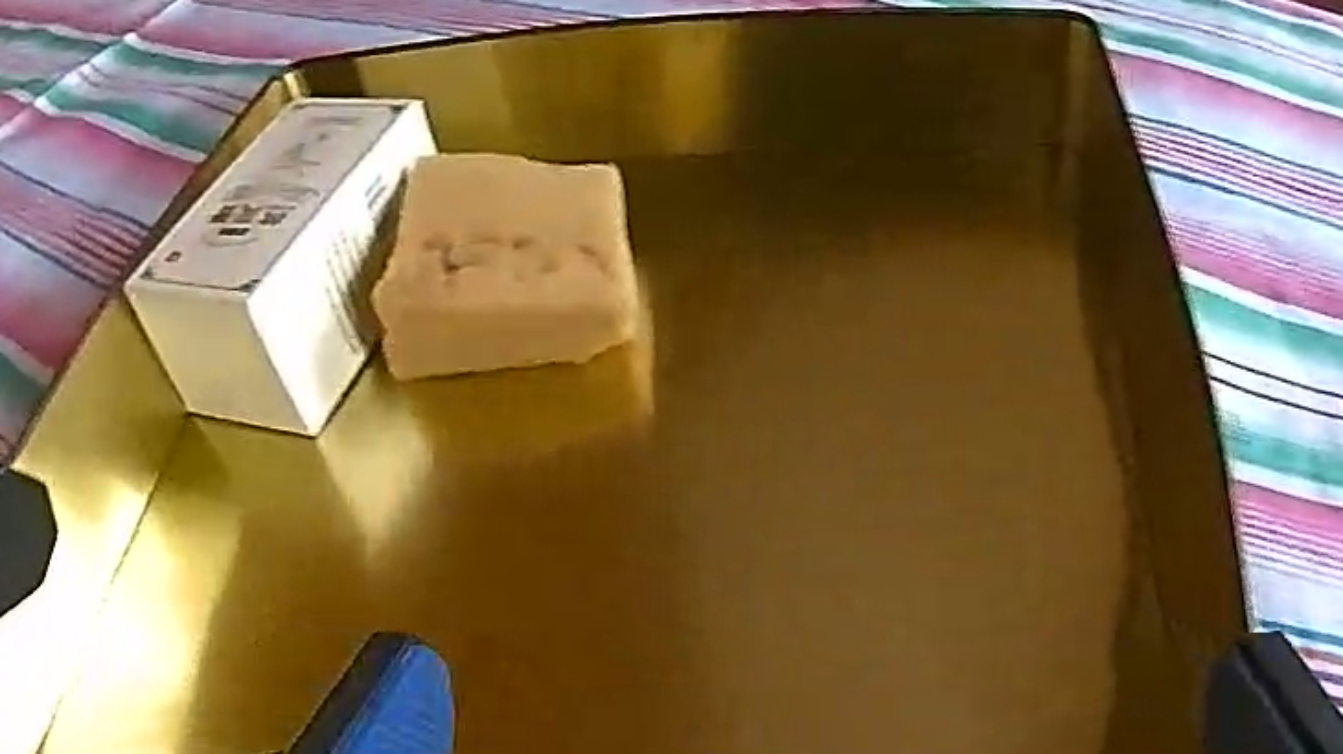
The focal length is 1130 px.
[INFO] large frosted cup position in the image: Not in the image.
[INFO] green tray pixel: No green tray visible.
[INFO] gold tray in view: 1.
